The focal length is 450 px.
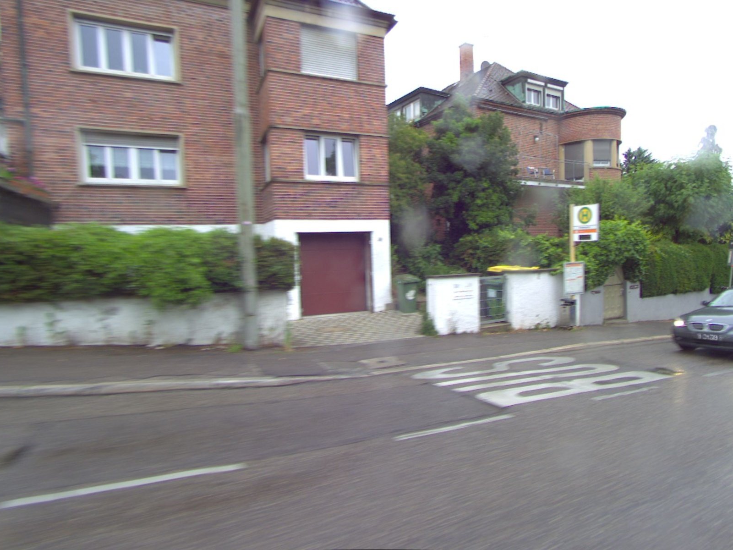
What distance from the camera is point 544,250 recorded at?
13562 mm

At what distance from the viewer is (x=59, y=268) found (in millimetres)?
7536

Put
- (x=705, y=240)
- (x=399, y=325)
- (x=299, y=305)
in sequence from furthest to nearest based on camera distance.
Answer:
(x=705, y=240) > (x=299, y=305) > (x=399, y=325)

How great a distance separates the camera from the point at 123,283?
7826 mm

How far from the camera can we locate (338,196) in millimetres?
13190

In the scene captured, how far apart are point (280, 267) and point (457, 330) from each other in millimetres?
4689

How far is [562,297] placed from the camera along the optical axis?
12826 mm

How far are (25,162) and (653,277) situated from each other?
62.0ft

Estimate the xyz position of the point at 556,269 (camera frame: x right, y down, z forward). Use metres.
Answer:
(5.33, -0.14, 12.48)

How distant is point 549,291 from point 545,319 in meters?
0.76

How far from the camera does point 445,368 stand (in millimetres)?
7988

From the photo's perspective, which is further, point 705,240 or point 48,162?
point 705,240

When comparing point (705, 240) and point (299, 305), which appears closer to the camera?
point (299, 305)

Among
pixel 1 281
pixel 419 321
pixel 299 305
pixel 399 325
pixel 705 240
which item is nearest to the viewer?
pixel 1 281

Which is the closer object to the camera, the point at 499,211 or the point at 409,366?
the point at 409,366

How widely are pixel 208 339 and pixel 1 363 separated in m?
2.99

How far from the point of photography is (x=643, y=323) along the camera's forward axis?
14115 millimetres

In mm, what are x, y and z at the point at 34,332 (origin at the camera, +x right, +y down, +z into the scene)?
(-5575, 918, 7750)

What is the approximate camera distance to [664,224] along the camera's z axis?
58.3 feet

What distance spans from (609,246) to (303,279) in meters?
9.08

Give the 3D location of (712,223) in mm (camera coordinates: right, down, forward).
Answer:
(15175, -2158, 19345)

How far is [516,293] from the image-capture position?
11.9m

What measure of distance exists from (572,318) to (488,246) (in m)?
3.97
